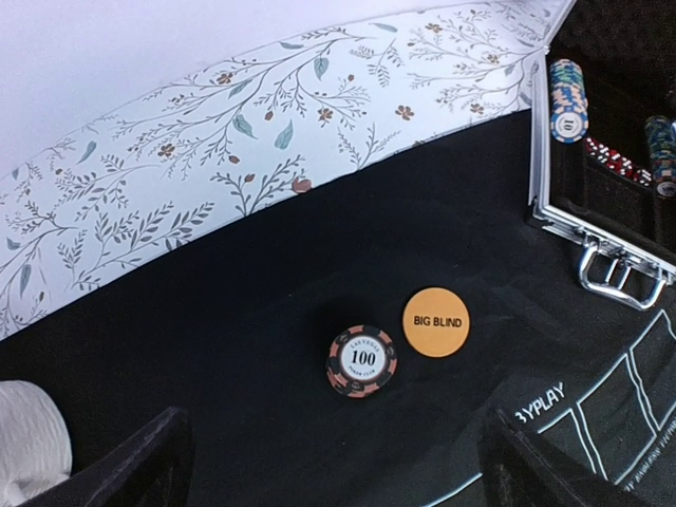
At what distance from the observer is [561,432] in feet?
0.694

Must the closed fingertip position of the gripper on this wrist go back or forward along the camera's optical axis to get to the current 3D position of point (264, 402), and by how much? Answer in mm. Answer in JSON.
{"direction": "forward", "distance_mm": 127}

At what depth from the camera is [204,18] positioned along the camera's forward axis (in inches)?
10.44

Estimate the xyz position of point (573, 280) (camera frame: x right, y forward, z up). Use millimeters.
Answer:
(195, 251, -26)

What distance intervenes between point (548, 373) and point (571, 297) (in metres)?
0.065

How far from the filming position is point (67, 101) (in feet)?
0.852

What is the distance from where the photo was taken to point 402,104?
0.303m

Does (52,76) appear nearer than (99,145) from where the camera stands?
Yes

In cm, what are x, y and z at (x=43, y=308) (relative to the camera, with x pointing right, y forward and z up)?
(-24.8, 23.4, -5.1)

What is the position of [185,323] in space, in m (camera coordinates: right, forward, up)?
(-0.106, 0.236, -0.053)

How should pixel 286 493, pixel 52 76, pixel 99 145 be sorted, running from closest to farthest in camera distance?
pixel 286 493
pixel 52 76
pixel 99 145

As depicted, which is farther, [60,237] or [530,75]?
[530,75]

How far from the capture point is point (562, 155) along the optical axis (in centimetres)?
28.8

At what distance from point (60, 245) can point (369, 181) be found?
0.891 feet

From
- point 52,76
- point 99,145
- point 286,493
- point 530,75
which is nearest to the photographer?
point 286,493

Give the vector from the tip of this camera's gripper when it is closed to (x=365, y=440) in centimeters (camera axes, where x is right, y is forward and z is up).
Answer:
(2.0, 12.0, -7.4)

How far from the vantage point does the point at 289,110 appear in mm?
297

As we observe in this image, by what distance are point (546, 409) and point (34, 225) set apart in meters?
0.465

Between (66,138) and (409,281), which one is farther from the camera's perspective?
(66,138)

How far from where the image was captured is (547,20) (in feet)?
1.223

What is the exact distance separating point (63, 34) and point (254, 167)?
0.687ft

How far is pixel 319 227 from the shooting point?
0.856ft

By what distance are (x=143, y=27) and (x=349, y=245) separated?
260mm

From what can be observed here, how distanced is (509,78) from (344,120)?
0.193m

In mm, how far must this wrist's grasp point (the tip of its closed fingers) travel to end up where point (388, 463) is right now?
150

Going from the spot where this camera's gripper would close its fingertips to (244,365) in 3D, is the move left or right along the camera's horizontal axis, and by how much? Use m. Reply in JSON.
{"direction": "left", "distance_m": 0.061}

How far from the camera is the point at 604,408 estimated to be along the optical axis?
216 mm
